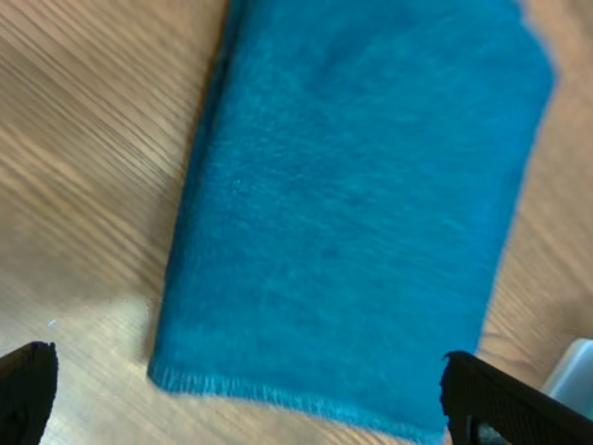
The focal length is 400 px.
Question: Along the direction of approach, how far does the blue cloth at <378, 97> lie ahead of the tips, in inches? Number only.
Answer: 6.7

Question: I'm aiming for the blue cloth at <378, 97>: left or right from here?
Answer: right

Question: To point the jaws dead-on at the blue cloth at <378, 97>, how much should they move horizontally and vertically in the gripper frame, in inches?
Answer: right by 3.0 and up by 1.4

